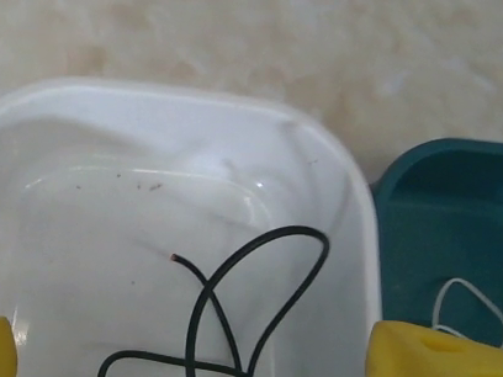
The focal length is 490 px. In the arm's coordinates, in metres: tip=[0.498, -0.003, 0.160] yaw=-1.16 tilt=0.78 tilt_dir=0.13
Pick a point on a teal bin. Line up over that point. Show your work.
Teal bin: pixel (490, 214)
Spot straight below the gripper: (111, 325)
Gap right in the picture ≈ 0.215 m
Gap up in the picture ≈ 0.059 m
Picture right, in the arm's axes = (cos(yaw), sin(yaw)) = (cos(-1.16), sin(-1.16)) = (0.399, -0.917)
Picture up, in the arm's axes = (-sin(yaw), cos(yaw)) = (0.917, 0.399)
Move = gap right * picture right + gap up * picture up = 0.215 * (0.399, -0.917) + 0.059 * (0.917, 0.399) = (0.140, -0.174) m
New position = tip + move = (0.498, -0.003) + (0.140, -0.174) = (0.638, -0.177) m
Distance to move = sqrt(0.140^2 + (-0.174)^2) = 0.223 m
Lined up to begin with (within 0.02 m)? 0.223 >= 0.02, so no
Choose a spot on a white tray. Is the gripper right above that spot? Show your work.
White tray: pixel (68, 192)
Spot straight below the gripper: (111, 325)
Gap right in the picture ≈ -0.023 m
Gap up in the picture ≈ 0.060 m
Picture right, in the arm's axes = (cos(yaw), sin(yaw)) = (cos(-1.16), sin(-1.16)) = (0.399, -0.917)
Picture up, in the arm's axes = (-sin(yaw), cos(yaw)) = (0.917, 0.399)
Move = gap right * picture right + gap up * picture up = -0.023 * (0.399, -0.917) + 0.060 * (0.917, 0.399) = (0.046, 0.045) m
New position = tip + move = (0.498, -0.003) + (0.046, 0.045) = (0.544, 0.042) m
Distance to move = sqrt(0.046^2 + 0.045^2) = 0.064 m
Lined up (within 0.02 m)? 0.064 >= 0.02, so no
